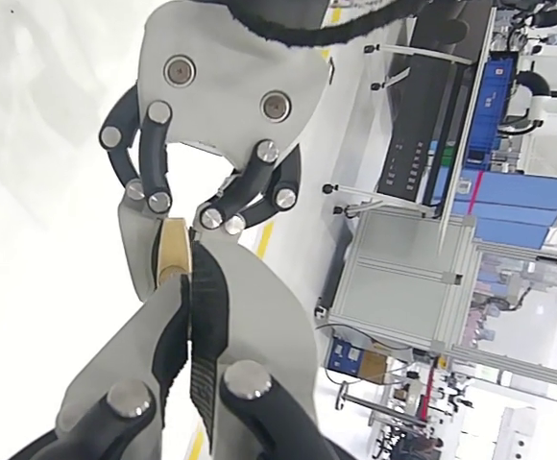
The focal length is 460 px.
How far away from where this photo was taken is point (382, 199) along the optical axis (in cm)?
317.6

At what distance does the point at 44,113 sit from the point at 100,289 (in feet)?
0.495

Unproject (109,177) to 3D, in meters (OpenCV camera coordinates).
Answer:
(-0.132, -0.046, 0.364)

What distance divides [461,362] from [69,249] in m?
3.419

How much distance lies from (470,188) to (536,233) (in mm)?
3089

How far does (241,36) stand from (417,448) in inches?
254.65

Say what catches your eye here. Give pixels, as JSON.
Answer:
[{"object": "small brass padlock", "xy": [175, 254]}]

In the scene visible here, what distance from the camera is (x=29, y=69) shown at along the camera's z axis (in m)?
0.282

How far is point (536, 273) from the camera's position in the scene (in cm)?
338.7

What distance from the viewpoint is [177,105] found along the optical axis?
199 mm

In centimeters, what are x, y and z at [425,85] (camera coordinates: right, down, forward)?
(101.3, -99.8, 357.3)

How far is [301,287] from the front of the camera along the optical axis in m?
3.120

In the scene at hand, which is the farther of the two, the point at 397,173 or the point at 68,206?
the point at 397,173

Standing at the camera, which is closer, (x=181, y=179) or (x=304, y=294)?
(x=181, y=179)

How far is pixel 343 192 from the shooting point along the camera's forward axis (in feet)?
11.499

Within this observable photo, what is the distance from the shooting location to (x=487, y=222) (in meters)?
6.188

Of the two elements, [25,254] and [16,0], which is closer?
[16,0]

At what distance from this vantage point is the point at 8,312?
0.942 feet
